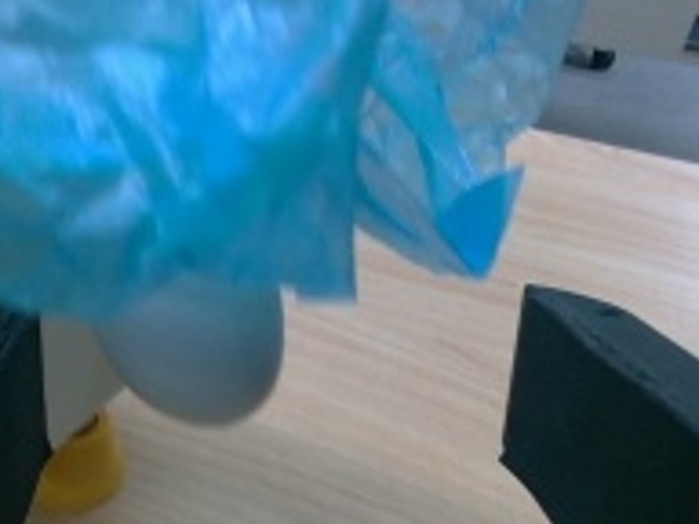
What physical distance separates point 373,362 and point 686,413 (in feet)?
0.863

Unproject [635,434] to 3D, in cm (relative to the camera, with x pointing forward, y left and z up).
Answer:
(8.3, -2.7, -1.7)

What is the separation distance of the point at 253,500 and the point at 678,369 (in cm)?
21.0

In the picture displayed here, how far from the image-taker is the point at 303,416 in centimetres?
30.7

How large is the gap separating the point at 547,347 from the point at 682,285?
1.129 feet

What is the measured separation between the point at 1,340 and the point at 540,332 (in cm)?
6.2

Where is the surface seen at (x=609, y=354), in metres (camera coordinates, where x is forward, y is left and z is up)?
(0.088, -0.026, -0.010)

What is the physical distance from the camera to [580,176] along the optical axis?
494mm

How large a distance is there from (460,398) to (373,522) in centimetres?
7.4

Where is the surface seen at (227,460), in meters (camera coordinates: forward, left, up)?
(0.284, 0.045, -0.072)

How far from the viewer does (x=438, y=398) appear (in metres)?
0.326

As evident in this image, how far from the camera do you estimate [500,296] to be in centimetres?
38.8

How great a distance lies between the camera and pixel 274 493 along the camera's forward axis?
0.902ft

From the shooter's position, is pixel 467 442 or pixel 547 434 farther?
pixel 467 442

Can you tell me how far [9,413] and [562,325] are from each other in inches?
2.42

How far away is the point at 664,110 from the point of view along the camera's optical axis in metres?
2.060

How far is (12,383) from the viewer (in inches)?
3.10

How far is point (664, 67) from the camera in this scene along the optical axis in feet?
7.473

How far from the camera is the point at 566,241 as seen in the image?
1.427 feet
